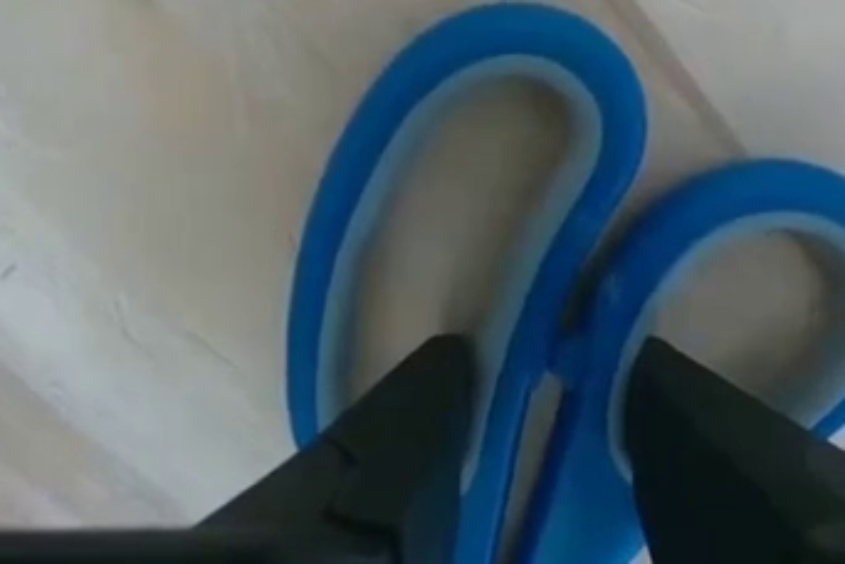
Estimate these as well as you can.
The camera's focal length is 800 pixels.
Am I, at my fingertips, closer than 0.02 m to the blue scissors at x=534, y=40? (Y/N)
N.
